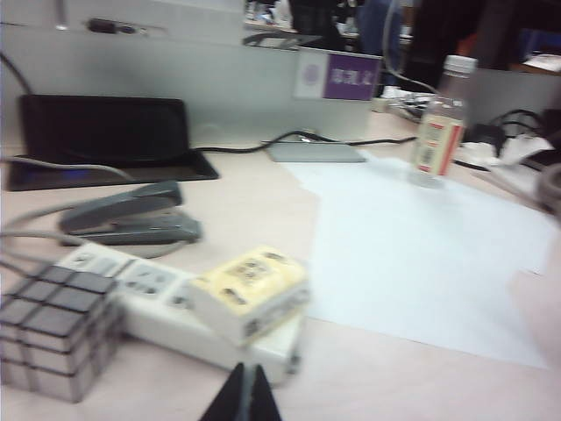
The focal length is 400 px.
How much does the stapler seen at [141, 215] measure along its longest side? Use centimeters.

~12.8 cm

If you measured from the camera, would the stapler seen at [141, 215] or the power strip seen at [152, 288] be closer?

the power strip

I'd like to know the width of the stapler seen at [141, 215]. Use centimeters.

~5.2 cm

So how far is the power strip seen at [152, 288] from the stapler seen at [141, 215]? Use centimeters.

~12.3 cm

